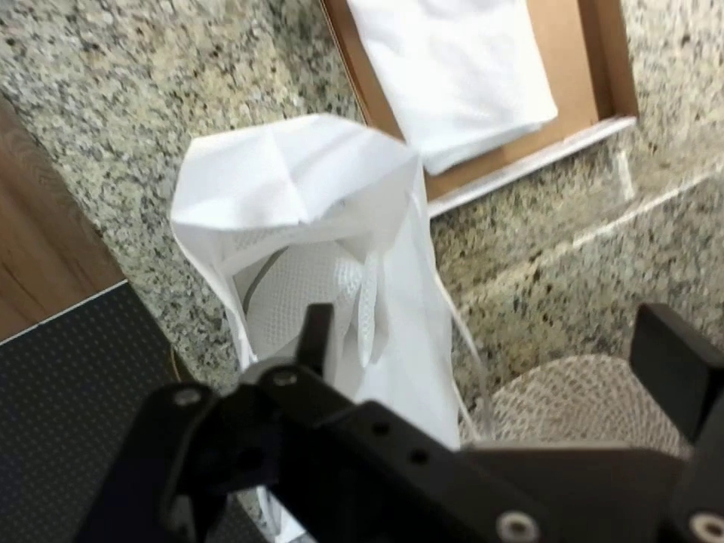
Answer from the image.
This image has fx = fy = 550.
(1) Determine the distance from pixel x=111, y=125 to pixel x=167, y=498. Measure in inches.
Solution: roughly 22.1 in
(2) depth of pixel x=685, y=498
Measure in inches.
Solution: roughly 2.9 in
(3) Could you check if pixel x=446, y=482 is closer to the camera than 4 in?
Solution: yes
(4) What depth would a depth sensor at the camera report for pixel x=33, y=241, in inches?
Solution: roughly 54.7 in
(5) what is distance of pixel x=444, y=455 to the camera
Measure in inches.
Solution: roughly 3.4 in
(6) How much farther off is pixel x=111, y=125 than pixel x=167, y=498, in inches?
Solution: roughly 19.0 in
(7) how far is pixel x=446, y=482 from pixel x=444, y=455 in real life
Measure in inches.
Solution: roughly 0.3 in
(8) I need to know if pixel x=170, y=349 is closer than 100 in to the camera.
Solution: yes
